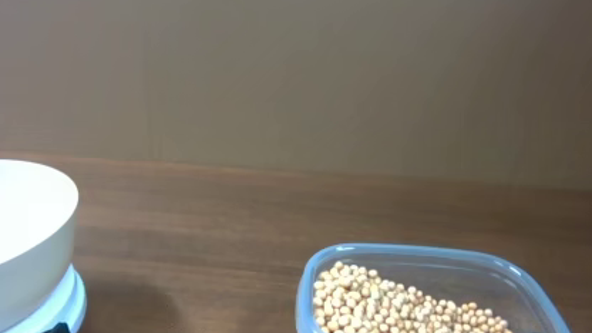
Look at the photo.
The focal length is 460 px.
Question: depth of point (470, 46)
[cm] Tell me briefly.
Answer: From the lens, point (470, 46) is about 56.2 cm away.

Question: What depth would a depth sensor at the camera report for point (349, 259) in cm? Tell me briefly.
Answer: Point (349, 259) appears at a camera distance of 33.1 cm.

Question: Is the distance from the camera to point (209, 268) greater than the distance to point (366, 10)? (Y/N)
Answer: N.

